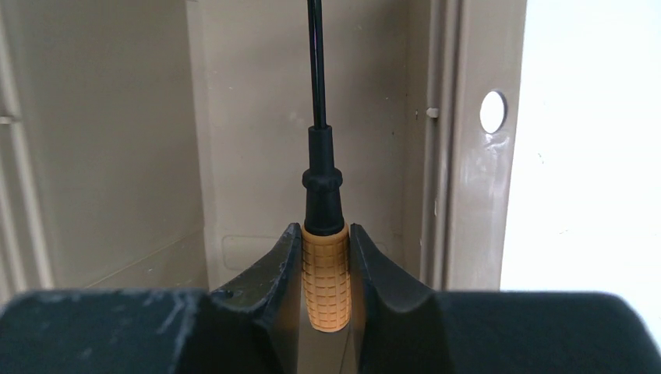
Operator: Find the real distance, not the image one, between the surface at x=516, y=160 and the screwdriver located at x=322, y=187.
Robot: 8.6 inches
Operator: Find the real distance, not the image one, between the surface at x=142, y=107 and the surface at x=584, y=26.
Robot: 13.3 inches
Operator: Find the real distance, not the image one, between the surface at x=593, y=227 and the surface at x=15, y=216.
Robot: 15.6 inches
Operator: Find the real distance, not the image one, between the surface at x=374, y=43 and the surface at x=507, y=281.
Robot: 9.4 inches
